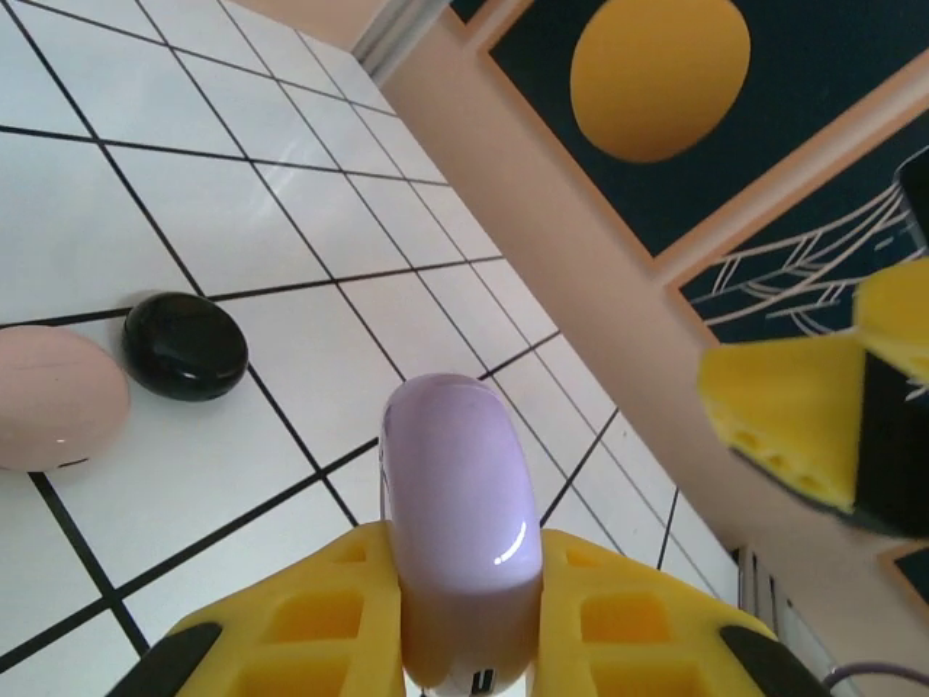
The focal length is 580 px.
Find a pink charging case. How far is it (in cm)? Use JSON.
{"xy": [456, 487], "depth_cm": 7.3}
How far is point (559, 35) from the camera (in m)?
0.63
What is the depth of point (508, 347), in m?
0.49
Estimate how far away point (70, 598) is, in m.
0.17
